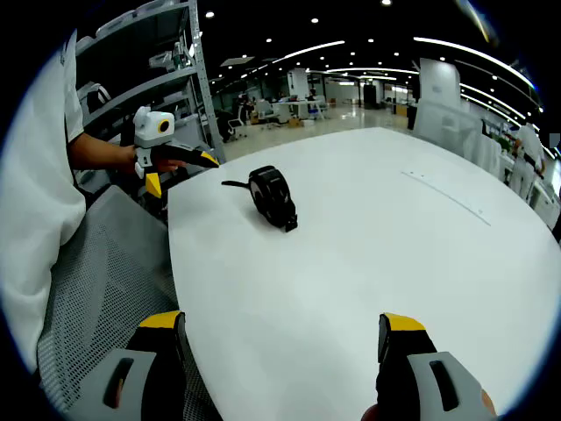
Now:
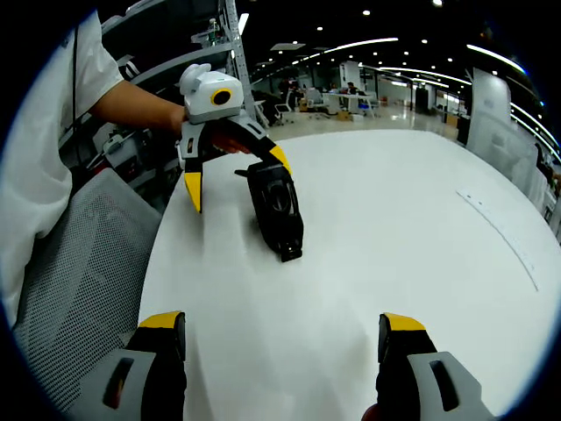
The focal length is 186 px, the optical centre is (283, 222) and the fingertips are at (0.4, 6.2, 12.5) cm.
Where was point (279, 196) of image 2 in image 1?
[280, 188]
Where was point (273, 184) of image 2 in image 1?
[274, 180]
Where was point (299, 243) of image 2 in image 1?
[294, 218]
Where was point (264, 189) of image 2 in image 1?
[269, 184]
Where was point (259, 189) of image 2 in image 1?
[264, 185]
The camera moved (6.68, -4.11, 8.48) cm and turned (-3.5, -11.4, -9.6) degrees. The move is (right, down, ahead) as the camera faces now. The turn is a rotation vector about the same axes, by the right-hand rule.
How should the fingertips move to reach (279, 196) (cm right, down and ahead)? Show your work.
Match in image 1: (280, 188)
Lens distortion: small
With the camera's turn undone = (280, 188) rotated by (3.5, 11.4, 9.6) degrees = (324, 178)
Shift in x = 324 − 279 = 45 px
Pixels from centre = 324 − 283 = 41 px
Depth = (focal length × move right − pixels from centre × move ahead) / shift = (186 × 6.68 − 41 × 8.48) / 45 = (1242.48 − 347.68) / 45 = 894.8 / 45 = 19.9 cm
Right of the camera = (x − centre x) × depth / focal length = (279 − 283) × 19.9 / 186 = -0.4 cm
Down from the camera = (y − centre y) × depth / focal length = (196 − 222) × 19.9 / 186 = -2.8 cm
From the fingertips = (right, down, depth) − fingertips = (-0.4, -2.8, 19.9) − (0.4, 6.2, 12.5) = (-0.8, -9.0, 7.4) cm
Between the fingers? no
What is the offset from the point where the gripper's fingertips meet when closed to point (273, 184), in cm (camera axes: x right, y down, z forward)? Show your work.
Match in image 1: (274, 180)
Lens distortion: small
With the camera's turn undone = (274, 180) rotated by (3.5, 11.4, 9.6) degrees = (320, 169)
Shift in x = 320 − 273 = 47 px
Pixels from centre = 320 − 283 = 37 px
Depth = (focal length × move right − pixels from centre × move ahead) / shift = (186 × 6.68 − 37 × 8.48) / 47 = (1242.48 − 313.76) / 47 = 928.72 / 47 = 19.8 cm
Right of the camera = (x − centre x) × depth / focal length = (273 − 283) × 19.8 / 186 = -1.1 cm
Down from the camera = (y − centre y) × depth / focal length = (184 − 222) × 19.8 / 186 = -4.0 cm
From the fingertips = (right, down, depth) − fingertips = (-1.1, -4.0, 19.8) − (0.4, 6.2, 12.5) = (-1.5, -10.2, 7.3) cm
Between the fingers? no
